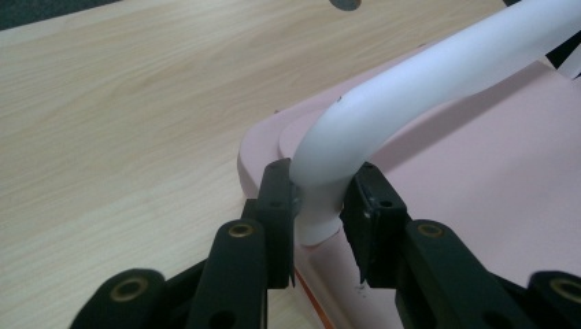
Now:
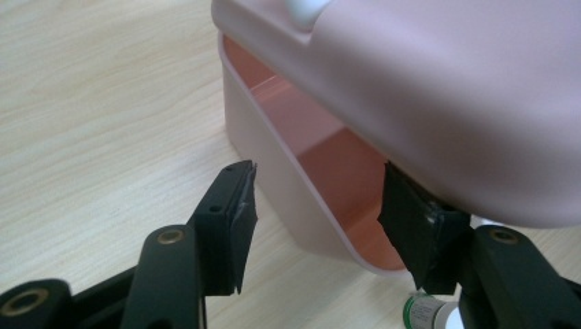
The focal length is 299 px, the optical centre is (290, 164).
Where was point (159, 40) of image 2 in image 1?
[190, 121]
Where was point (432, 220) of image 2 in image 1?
on the gripper
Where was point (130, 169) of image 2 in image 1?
[160, 237]
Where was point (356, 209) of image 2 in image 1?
hidden
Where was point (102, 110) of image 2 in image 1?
[140, 184]
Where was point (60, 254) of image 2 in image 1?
hidden
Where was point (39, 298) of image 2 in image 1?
on the gripper
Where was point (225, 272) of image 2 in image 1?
on the gripper
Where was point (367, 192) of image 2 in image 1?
hidden
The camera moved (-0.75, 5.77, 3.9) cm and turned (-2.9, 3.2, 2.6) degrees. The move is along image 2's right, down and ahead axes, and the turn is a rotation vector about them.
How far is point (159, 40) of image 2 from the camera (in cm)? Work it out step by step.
Same point in image 1: (190, 121)
Lens distortion: small
With the camera's turn undone = (190, 121) rotated by (2.9, -3.2, -2.6) degrees = (168, 109)
Disparity in y = 109 - 40 = 69 px
Pixels from centre = 109 - 164 = -55 px
Depth = (focal length × move down - pixels from centre × move ahead) / disparity = (299 × 5.77 - (-55) × 3.9) / 69 = (1725.23 - (-214.5)) / 69 = 1939.73 / 69 = 28.1 cm
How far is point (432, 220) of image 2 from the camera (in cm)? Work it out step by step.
Same point in image 1: it moves with the camera, so can't triangulate
Depth by eye ≈ 7.2 cm
